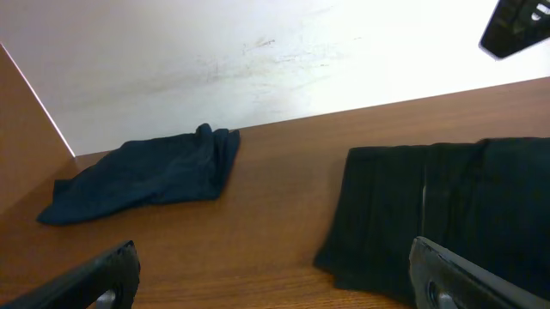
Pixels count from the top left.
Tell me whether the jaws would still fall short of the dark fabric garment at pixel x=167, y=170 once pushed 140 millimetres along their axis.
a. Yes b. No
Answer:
a
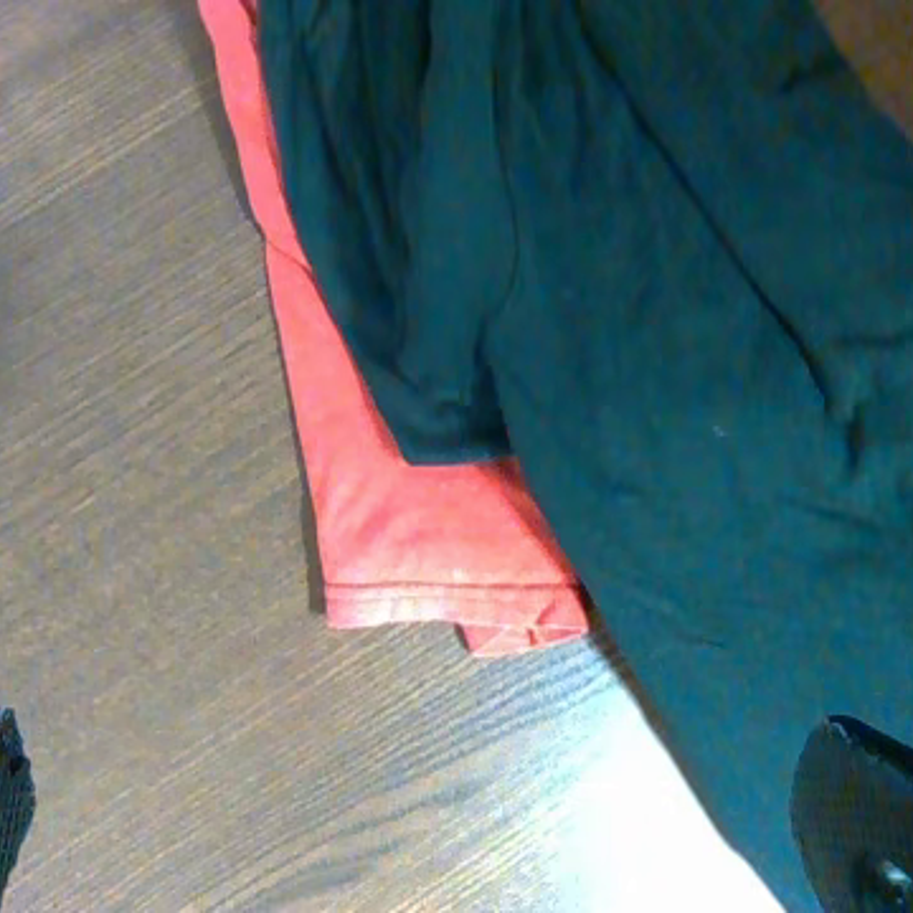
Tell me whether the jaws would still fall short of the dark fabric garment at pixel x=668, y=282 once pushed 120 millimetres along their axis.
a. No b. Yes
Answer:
b
